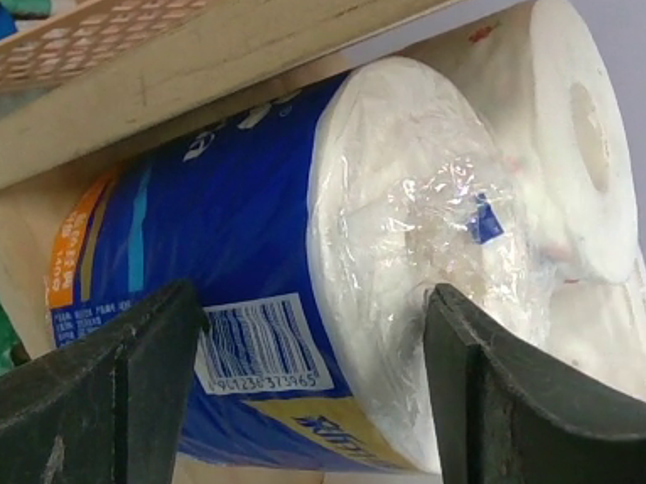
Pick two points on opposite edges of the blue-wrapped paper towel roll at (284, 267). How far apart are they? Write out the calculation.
Physical size ≈ 8.9 cm
Edges: (225, 122), (368, 470)
Size in pixels = √((368 - 225)² + (470 - 122)²) = 376 px
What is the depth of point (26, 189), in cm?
18.8
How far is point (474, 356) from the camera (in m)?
0.102
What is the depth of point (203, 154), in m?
0.159
